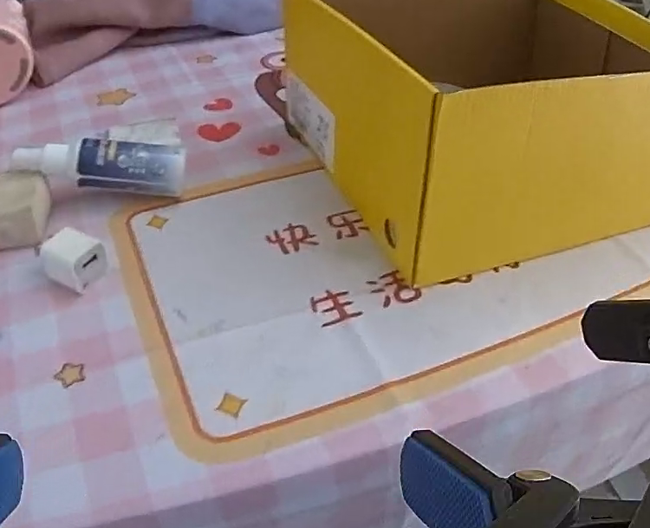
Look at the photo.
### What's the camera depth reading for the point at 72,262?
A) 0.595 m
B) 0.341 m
B) 0.341 m

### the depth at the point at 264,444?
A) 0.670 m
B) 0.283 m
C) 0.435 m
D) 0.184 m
B) 0.283 m

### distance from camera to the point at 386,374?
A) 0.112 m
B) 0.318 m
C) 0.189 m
B) 0.318 m

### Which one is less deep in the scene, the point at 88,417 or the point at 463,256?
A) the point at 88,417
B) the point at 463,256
A) the point at 88,417

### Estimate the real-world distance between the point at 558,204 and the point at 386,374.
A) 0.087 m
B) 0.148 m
B) 0.148 m

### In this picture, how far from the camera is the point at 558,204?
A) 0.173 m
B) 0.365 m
B) 0.365 m

